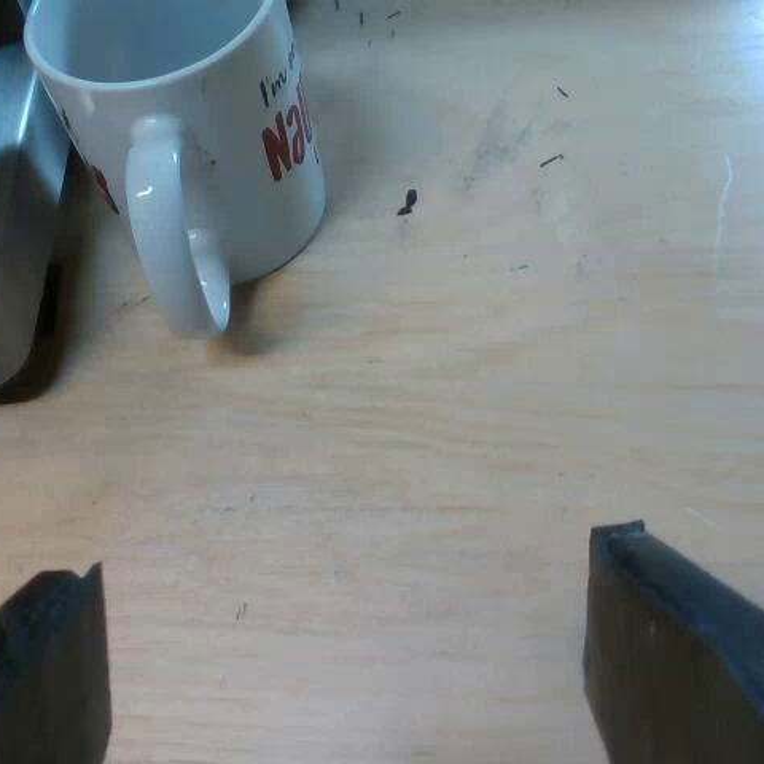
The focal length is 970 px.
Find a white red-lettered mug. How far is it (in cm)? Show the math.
Position in the image: (198, 144)
Opposite edges: (98, 180), (303, 78)
Size in the image = sqrt((303 - 98)^2 + (180 - 78)^2) = 229 px
Actual size ≈ 7.6 cm
Depth = focal length * actual size / size in the image = 970 * 7.6 / 229 = 32.2 cm
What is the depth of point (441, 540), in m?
0.293
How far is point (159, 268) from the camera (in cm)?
28.9
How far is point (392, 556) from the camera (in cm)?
29.3
